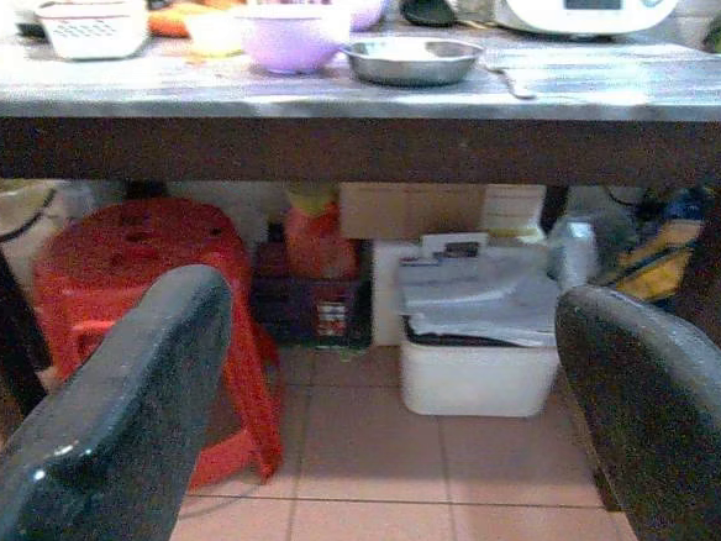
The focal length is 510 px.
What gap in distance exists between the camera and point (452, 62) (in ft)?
1.595

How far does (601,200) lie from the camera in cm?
117.7

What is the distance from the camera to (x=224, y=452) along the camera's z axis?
32.91 inches

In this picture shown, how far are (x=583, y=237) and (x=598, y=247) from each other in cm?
4.0

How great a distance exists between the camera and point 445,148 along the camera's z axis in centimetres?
52.3

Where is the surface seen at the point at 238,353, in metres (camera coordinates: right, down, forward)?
(-0.190, 0.131, 0.788)

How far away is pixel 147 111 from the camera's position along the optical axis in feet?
1.591

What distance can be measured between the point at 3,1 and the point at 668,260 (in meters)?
1.381

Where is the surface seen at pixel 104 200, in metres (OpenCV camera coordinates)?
(-0.558, -0.152, 1.090)

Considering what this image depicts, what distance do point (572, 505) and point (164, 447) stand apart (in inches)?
39.37

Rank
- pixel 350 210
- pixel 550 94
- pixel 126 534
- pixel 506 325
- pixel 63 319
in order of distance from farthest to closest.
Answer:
pixel 350 210
pixel 506 325
pixel 63 319
pixel 550 94
pixel 126 534

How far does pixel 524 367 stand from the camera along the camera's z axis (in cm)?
95.8

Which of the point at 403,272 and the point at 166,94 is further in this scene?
the point at 403,272

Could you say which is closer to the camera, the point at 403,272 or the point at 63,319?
the point at 63,319

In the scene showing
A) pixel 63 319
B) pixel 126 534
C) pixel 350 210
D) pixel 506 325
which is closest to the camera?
pixel 126 534

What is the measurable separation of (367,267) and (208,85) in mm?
698

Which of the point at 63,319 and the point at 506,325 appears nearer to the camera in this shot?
the point at 63,319

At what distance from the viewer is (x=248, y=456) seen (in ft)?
2.902

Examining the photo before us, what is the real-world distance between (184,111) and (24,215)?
2.689 ft

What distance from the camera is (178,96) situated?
0.487 meters

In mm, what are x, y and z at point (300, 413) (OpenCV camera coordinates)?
(-127, 305, 1074)

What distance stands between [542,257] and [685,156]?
56.7cm

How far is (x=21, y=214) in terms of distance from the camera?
3.547ft
